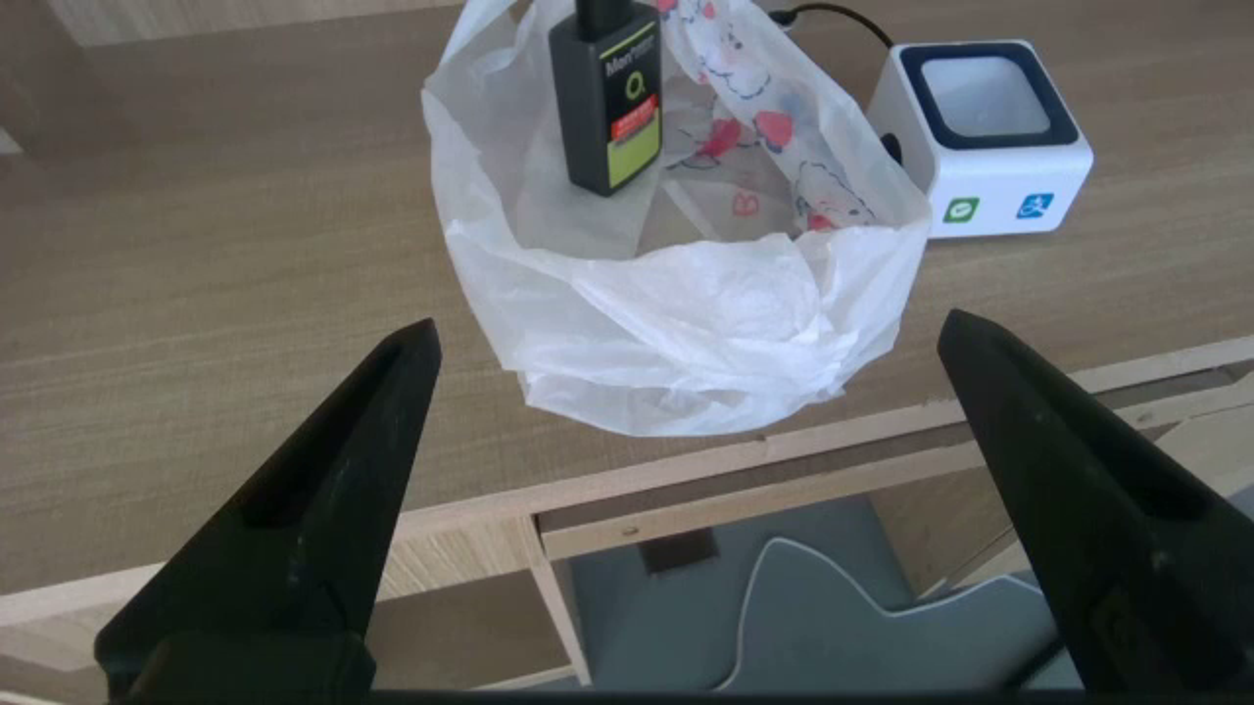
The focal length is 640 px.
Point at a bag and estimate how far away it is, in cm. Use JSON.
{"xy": [690, 302], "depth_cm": 22.8}
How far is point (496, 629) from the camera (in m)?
0.777
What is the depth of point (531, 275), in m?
0.258
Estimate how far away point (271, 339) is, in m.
0.339
